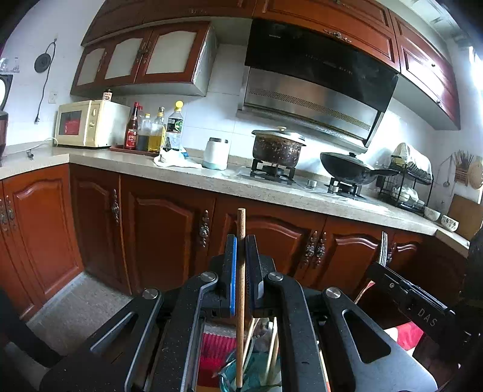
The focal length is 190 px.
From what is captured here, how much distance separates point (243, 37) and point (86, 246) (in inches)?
60.86

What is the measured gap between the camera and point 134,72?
77.3cm

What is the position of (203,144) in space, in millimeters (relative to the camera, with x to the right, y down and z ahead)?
(-231, -338, 1148)

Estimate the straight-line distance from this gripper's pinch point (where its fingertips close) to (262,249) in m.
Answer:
0.573

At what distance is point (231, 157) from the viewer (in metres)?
1.141

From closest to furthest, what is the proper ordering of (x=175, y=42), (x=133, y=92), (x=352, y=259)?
(x=352, y=259) < (x=175, y=42) < (x=133, y=92)

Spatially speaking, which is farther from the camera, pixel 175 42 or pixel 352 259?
pixel 175 42

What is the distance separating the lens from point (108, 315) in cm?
68.2

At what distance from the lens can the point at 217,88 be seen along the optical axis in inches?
41.47

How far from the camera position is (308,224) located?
632 millimetres

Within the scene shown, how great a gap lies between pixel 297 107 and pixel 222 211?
2.545 feet

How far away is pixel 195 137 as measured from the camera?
114.0 cm

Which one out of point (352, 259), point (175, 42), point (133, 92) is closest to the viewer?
point (352, 259)

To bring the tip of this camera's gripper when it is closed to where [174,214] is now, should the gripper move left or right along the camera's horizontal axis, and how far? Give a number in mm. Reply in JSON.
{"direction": "left", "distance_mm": 241}

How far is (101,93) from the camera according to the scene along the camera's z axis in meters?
0.871

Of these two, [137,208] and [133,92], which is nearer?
[137,208]

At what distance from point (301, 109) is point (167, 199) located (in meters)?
0.882

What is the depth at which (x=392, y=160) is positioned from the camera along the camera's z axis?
3.255ft

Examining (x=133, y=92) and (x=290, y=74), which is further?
(x=133, y=92)

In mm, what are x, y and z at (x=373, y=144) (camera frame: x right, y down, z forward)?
(967, -374, 1045)

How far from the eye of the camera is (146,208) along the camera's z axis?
0.666 metres

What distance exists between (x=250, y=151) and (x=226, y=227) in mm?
634

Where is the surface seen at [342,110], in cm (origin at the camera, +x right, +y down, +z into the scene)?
(62.4, -52.4, 91.0)

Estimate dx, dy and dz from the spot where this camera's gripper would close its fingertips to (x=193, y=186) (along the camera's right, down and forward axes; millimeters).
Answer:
(-151, -71, 479)

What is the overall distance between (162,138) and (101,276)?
0.886 meters

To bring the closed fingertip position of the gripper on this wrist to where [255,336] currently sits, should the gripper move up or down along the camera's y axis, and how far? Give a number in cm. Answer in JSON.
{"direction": "down", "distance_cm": 17.4}

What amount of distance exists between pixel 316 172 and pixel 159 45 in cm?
126.2
